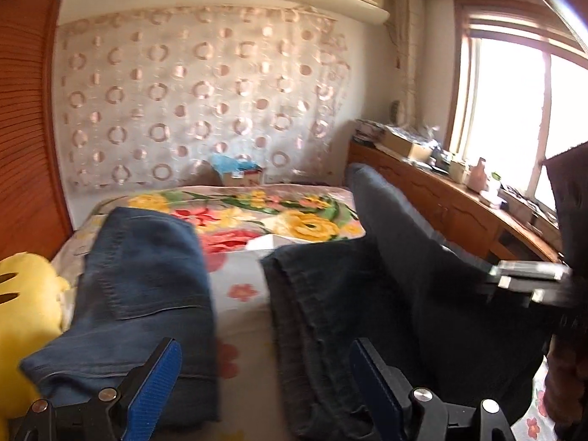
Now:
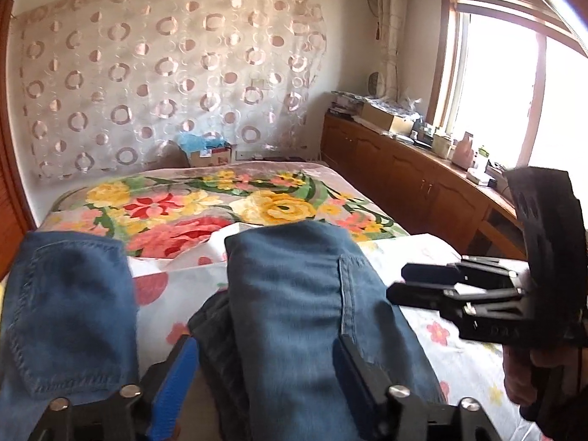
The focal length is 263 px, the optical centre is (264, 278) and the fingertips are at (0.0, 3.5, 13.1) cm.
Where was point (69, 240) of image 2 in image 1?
[153, 216]
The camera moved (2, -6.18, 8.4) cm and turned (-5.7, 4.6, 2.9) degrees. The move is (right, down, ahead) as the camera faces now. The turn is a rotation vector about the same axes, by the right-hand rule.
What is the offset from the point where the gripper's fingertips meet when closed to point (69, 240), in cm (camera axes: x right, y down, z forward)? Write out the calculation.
Same point in image 1: (153, 216)
Lens distortion: too large to triangulate
Depth by eye ≈ 19.5 cm
Right of the camera ≈ -18.3 cm
Down from the camera ≈ -3.5 cm
Offset = (right, down, depth) − fingertips = (-18.3, -3.5, 19.5) − (0.0, 3.5, 13.1) = (-18.3, -7.0, 6.4) cm
Between the fingers? no
